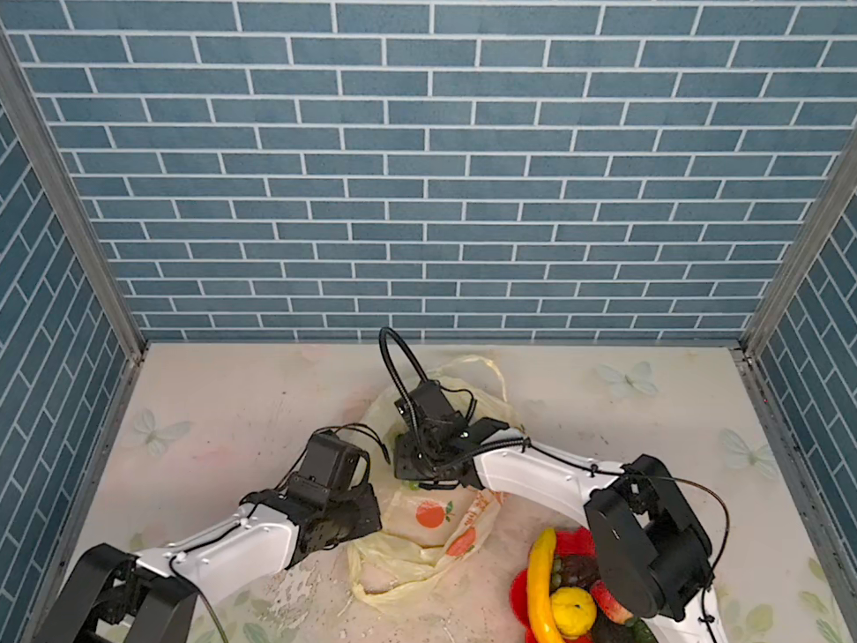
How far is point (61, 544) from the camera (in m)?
1.023
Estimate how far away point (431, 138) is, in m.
0.958
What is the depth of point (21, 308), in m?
0.928
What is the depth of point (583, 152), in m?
0.971
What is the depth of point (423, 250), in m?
1.111
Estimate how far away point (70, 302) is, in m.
1.063
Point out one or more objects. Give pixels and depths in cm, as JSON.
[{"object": "yellow lemon toy", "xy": [574, 610], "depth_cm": 84.4}, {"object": "yellow banana toy", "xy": [540, 565], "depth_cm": 87.2}, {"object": "dark mangosteen toy", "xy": [569, 571], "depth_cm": 89.0}, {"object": "yellowish plastic fruit-print bag", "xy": [425, 535], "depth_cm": 98.2}]
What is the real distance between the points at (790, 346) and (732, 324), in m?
0.115
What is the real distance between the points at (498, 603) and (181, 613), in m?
0.542
